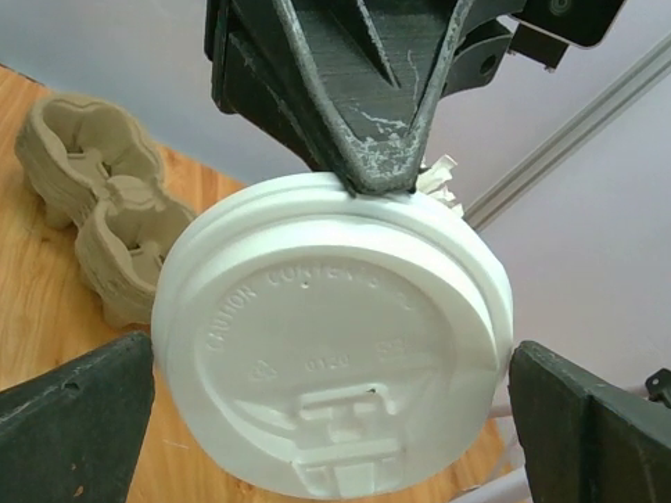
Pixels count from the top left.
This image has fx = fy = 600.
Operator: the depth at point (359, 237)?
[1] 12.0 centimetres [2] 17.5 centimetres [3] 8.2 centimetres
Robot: 1
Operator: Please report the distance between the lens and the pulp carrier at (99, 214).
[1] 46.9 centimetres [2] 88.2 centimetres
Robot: 1
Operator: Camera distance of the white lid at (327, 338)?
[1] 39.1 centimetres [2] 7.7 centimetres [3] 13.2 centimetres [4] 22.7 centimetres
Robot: 3
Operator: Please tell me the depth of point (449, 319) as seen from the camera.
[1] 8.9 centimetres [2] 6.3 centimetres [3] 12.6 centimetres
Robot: 3
